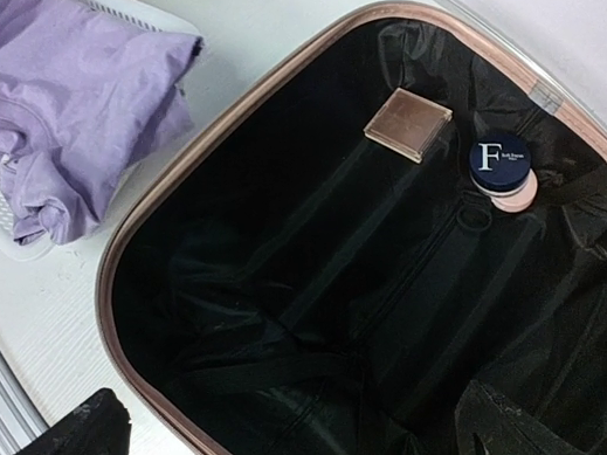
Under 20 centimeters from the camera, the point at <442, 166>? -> no
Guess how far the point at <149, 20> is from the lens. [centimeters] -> 33.8 centimeters
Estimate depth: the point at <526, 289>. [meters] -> 0.357 meters
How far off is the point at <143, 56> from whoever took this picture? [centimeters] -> 32.4 centimeters
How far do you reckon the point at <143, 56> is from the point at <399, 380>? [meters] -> 0.371 meters
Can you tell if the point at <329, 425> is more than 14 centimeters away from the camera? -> yes
